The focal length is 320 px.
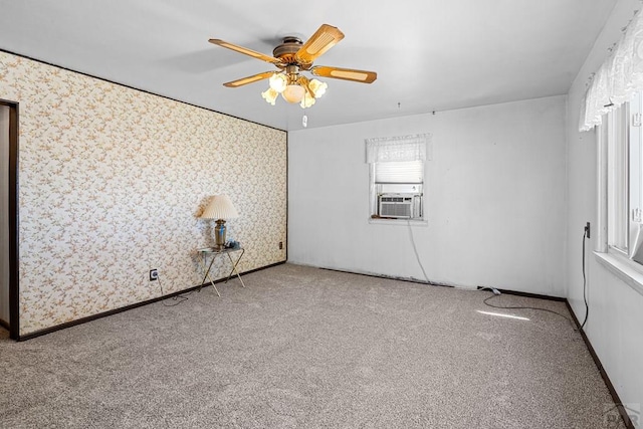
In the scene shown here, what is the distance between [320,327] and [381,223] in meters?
2.19

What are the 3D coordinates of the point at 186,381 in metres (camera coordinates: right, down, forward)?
(-0.85, 1.04, 2.01)

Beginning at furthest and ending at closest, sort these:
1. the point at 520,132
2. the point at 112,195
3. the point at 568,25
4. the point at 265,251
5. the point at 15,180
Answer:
the point at 265,251, the point at 520,132, the point at 112,195, the point at 15,180, the point at 568,25

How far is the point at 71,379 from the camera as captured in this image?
2025mm

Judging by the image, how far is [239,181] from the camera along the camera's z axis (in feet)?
15.0

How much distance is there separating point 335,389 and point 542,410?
1.12m

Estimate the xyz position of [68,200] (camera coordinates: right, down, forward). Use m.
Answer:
(-2.21, -0.12, 2.81)

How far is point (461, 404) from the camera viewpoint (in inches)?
70.4

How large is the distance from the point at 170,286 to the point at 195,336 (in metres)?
1.27

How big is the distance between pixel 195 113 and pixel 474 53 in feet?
10.1

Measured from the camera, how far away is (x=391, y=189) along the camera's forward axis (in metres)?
4.68

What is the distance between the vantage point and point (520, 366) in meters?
2.17

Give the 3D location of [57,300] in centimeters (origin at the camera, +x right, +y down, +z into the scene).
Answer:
(-228, 75, 278)

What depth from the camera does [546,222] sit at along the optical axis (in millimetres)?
3629

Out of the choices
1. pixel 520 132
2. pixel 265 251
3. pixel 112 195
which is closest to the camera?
pixel 112 195

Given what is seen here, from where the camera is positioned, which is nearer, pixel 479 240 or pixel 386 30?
pixel 386 30

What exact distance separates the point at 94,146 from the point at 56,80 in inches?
22.8

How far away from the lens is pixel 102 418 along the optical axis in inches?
65.9

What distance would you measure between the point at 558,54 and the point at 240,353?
3.35 meters

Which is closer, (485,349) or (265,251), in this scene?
(485,349)

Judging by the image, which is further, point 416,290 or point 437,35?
point 416,290

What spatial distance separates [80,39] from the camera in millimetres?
2293

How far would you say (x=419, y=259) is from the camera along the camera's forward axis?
4375mm
